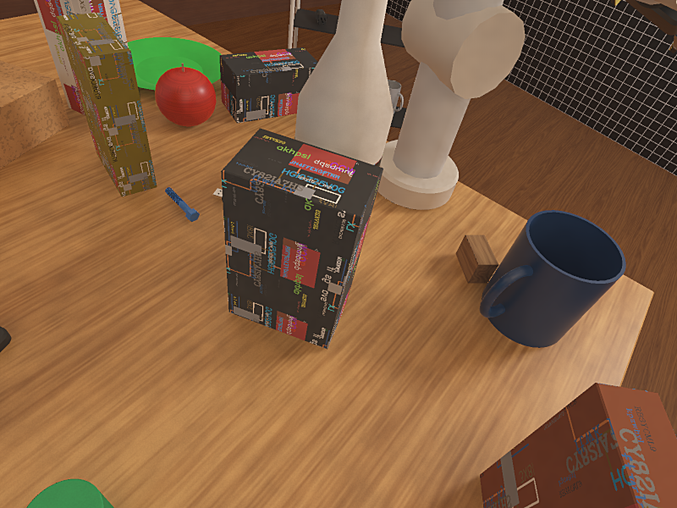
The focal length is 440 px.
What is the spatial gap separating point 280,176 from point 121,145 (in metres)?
0.251

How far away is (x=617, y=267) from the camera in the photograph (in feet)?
1.321

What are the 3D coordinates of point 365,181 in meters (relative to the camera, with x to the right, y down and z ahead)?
(0.019, -0.051, 0.315)

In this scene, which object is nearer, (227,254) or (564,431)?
(564,431)

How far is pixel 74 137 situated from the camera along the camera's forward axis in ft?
1.844

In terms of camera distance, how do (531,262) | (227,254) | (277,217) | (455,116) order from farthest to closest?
1. (455,116)
2. (531,262)
3. (227,254)
4. (277,217)

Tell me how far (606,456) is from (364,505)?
0.180 metres

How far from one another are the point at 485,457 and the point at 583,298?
0.161m

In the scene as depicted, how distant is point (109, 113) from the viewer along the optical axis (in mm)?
432

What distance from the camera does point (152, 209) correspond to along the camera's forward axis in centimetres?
49.9

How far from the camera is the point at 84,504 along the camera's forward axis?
0.783 ft

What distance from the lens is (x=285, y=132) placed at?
2.101 ft

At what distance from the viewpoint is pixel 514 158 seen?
2.350 m

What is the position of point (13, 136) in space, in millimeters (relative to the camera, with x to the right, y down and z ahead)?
(-371, -134, 506)

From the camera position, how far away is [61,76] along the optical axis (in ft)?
1.858

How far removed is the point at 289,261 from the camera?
1.123 ft

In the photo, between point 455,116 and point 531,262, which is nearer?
point 531,262

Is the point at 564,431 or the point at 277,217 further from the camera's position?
the point at 277,217

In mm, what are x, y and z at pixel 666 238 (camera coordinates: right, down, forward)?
(1537, -73, 2081)

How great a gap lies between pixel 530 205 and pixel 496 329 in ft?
5.981

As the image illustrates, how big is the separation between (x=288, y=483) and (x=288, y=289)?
0.147m

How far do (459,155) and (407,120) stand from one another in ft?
6.181

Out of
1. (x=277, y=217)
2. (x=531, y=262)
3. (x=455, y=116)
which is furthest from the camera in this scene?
(x=455, y=116)
